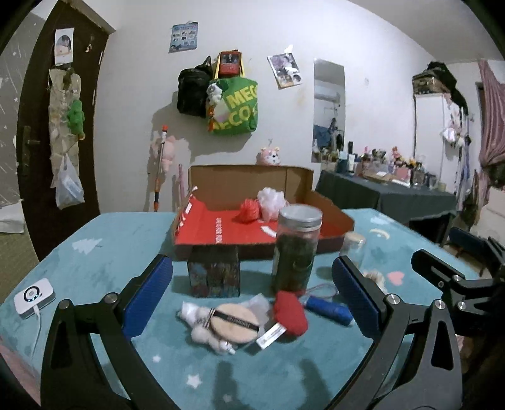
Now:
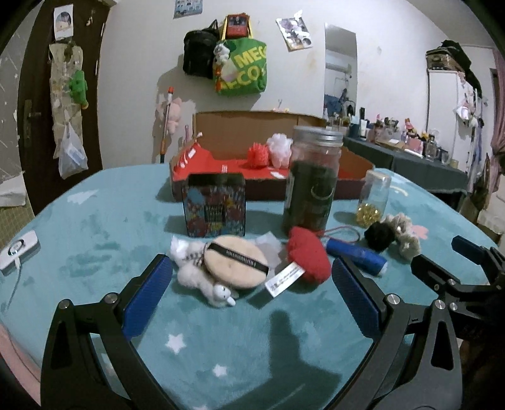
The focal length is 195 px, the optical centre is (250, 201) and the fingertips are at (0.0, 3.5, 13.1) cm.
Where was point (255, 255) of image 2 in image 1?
[249, 318]
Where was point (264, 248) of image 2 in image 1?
[256, 309]
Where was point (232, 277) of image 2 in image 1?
[233, 335]
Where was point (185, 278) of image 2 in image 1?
[197, 337]
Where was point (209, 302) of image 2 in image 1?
[216, 352]
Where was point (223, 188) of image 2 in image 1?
[222, 264]
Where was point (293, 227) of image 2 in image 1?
[279, 291]
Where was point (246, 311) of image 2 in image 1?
[244, 357]
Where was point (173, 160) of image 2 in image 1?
[174, 223]
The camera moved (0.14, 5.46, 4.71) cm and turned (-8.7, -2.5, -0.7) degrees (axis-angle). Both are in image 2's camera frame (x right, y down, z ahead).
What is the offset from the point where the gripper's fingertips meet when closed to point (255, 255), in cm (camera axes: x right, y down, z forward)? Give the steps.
Match in image 1: (249, 318)
Lens distortion: too large to triangulate
Depth by eye: about 16.1 cm
Right of the camera = (x - centre x) * depth / focal length = (255 - 250) * 16.1 / 195 = 0.4 cm
Down from the camera = (y - centre y) * depth / focal length = (255 - 201) * 16.1 / 195 = 4.5 cm
From the fingertips = (right, down, depth) - fingertips = (0.4, 4.5, 16.1) - (0.0, 3.5, 13.1) = (0.4, 1.0, 3.0) cm
Between the fingers? no
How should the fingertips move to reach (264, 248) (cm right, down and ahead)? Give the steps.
Match in image 1: (256, 309)
Lens distortion: too large to triangulate
Depth by eye: about 19.6 cm
Right of the camera = (x - centre x) * depth / focal length = (264 - 250) * 19.6 / 195 = 1.4 cm
Down from the camera = (y - centre y) * depth / focal length = (248 - 201) * 19.6 / 195 = 4.7 cm
From the fingertips = (right, down, depth) - fingertips = (1.4, 4.7, 19.6) - (0.0, 3.5, 13.1) = (1.4, 1.2, 6.5) cm
Between the fingers? no
